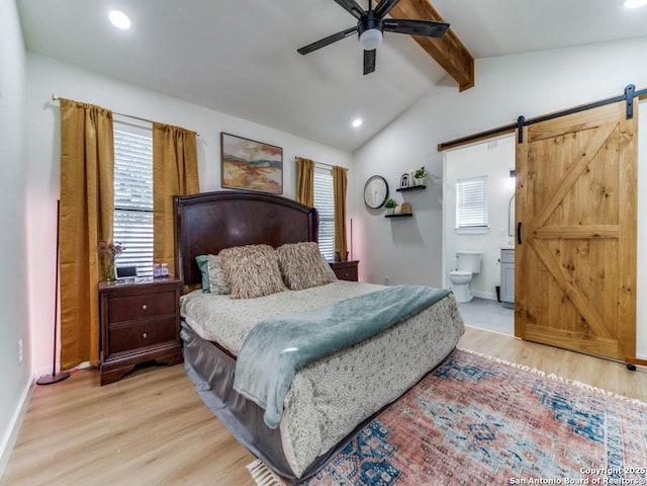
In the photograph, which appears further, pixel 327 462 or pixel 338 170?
pixel 338 170

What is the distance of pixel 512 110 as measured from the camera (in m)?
3.11

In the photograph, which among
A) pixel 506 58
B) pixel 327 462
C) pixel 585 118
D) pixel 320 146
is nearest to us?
pixel 327 462

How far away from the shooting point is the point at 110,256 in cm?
242

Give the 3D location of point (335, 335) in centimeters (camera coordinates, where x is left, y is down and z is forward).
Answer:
(-6, 47, 140)

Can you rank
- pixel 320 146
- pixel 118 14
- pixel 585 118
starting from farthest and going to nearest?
pixel 320 146 > pixel 585 118 > pixel 118 14

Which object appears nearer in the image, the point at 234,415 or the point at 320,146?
the point at 234,415

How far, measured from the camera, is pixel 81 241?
2346mm

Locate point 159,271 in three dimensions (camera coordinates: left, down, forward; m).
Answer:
(1.60, 0.28, 2.68)

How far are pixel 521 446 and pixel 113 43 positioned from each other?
3977 millimetres

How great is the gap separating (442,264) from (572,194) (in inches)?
60.5

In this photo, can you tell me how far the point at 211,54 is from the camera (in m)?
2.54

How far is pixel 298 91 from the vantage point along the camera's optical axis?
3260 mm

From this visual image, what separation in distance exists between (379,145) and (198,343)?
12.5 ft

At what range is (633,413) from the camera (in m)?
1.75

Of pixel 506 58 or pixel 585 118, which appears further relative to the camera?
pixel 506 58

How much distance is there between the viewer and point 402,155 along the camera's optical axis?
418 cm

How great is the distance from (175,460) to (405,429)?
1279mm

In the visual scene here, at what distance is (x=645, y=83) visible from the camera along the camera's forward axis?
2.36 meters

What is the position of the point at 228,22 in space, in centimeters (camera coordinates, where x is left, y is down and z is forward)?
(79, -185, 231)

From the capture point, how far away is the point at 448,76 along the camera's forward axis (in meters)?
3.63

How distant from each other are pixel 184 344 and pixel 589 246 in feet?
12.9

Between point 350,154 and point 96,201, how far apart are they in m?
3.71
